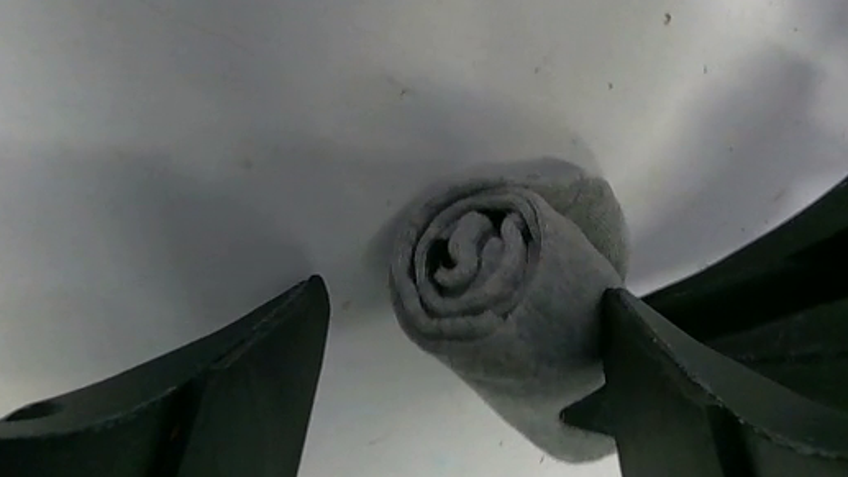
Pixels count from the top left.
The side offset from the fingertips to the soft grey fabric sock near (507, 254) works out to 1.0 centimetres to the right.
